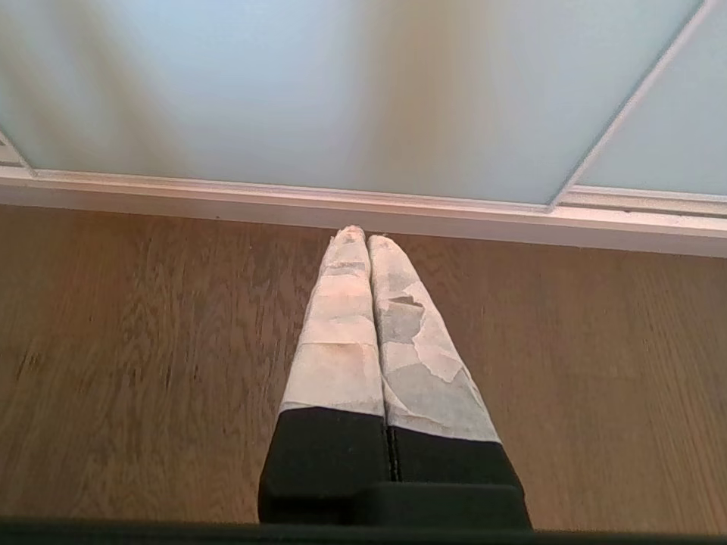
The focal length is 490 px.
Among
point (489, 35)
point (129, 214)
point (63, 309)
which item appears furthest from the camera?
point (129, 214)

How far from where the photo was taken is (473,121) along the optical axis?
2.020ft

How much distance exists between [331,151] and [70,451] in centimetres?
54.6

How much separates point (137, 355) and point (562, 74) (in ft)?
2.169

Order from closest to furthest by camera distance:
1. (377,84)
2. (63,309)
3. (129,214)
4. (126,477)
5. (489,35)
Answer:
(489,35)
(377,84)
(126,477)
(63,309)
(129,214)

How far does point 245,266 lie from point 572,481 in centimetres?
56.3

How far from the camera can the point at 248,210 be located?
781 millimetres

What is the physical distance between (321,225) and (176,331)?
285mm

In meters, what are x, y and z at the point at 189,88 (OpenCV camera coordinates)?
(-0.214, -0.226, 0.580)

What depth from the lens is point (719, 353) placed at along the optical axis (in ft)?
2.606

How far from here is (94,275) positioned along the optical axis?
738mm

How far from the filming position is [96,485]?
61.3 cm

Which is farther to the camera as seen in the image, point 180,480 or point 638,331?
point 638,331

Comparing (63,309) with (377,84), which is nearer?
(377,84)

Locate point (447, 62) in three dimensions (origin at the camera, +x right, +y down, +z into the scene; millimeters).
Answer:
(89, -229, 540)

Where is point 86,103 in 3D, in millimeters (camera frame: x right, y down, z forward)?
(-360, -221, 601)

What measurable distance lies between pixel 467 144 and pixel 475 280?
0.236 m

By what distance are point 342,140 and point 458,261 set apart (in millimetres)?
289

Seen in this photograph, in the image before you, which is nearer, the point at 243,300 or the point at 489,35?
the point at 489,35

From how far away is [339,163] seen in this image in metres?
0.699

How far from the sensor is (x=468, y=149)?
0.661 meters

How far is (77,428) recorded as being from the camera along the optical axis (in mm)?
640

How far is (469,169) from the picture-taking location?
0.700 meters
